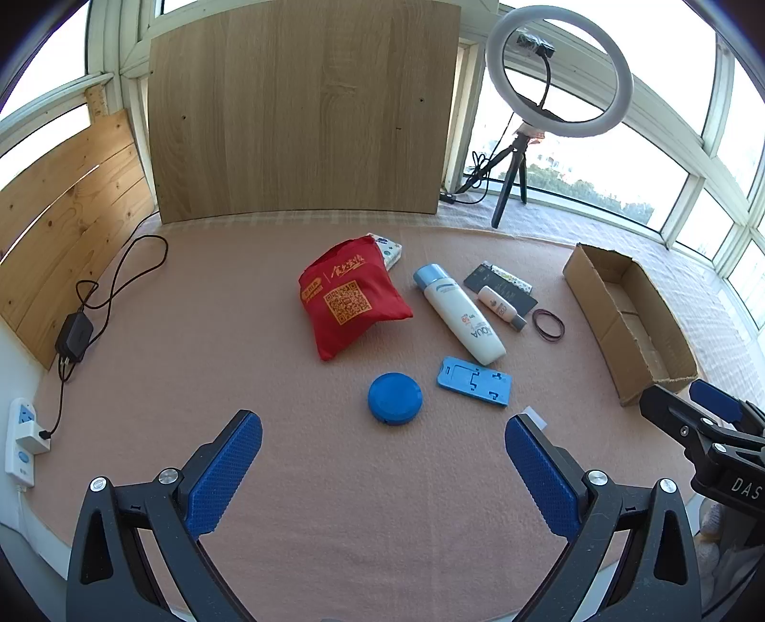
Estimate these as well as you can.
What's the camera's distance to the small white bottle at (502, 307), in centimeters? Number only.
34.1
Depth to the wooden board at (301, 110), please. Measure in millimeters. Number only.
363
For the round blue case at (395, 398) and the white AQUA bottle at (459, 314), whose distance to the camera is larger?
white AQUA bottle
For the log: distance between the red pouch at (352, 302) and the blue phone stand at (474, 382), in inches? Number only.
5.7
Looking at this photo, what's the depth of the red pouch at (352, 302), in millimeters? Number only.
282
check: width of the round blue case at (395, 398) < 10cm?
Yes.
